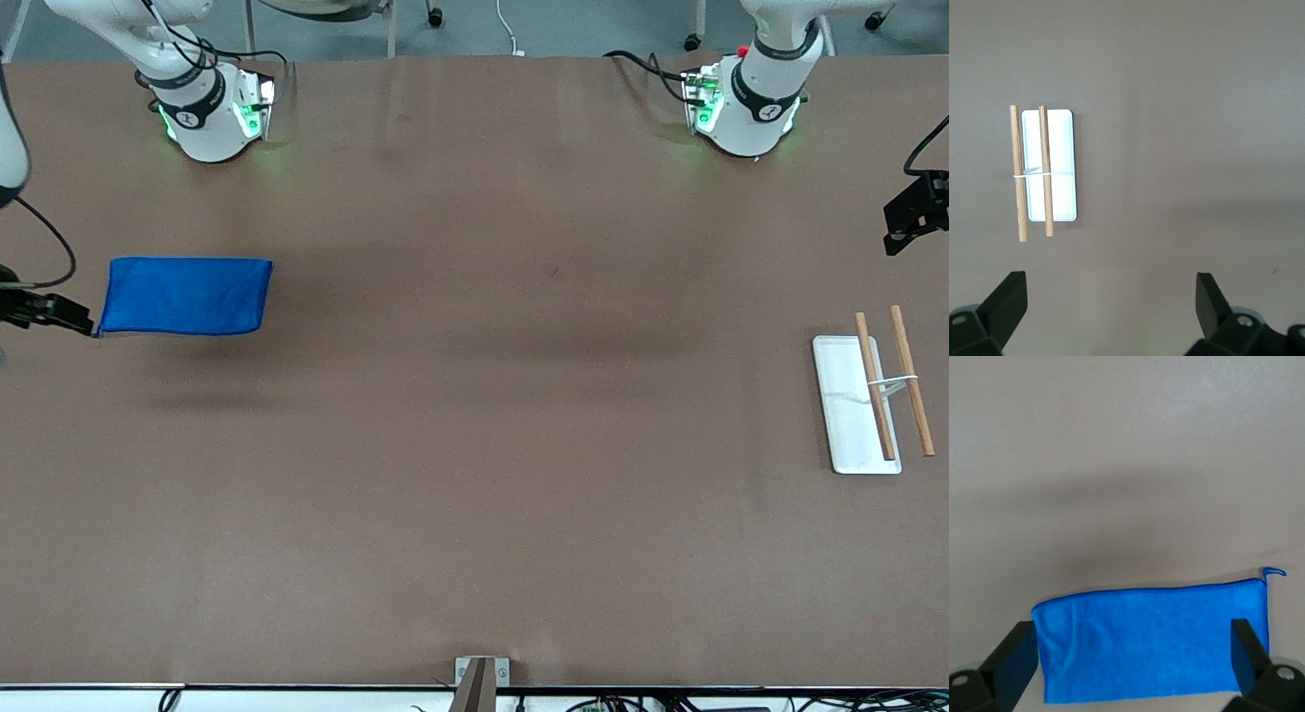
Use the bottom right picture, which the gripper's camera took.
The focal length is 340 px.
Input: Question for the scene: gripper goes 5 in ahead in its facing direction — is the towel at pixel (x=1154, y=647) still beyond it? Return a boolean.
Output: true
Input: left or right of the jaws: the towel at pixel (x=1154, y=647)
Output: right
